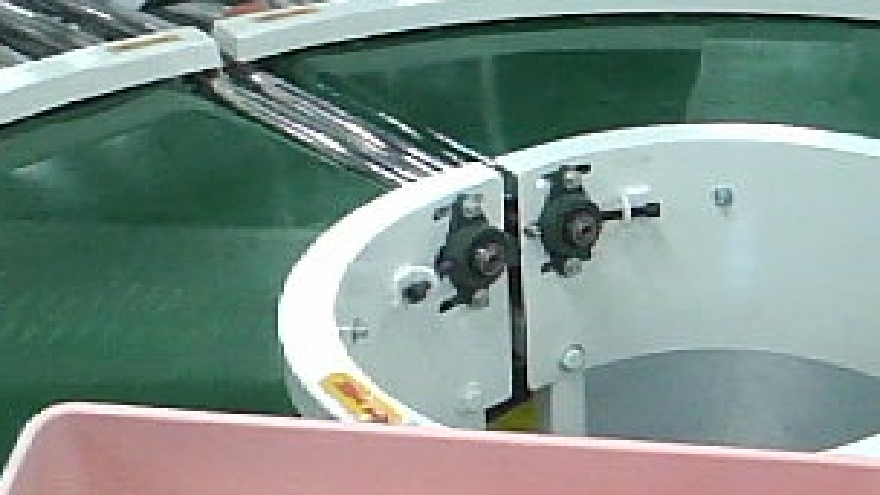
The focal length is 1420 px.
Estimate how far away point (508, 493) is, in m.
0.50
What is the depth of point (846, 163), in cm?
131.8
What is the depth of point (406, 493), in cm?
49.6
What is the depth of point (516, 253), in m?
1.30
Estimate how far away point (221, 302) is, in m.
1.13
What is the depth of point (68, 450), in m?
0.47
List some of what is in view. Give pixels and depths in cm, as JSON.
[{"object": "white inner conveyor ring", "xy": [739, 279], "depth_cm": 140.3}]
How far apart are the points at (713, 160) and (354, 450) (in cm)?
89.7
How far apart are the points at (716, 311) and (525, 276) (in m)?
0.20
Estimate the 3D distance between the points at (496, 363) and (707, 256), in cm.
23.6
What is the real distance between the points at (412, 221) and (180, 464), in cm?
72.1
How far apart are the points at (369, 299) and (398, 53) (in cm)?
68.8
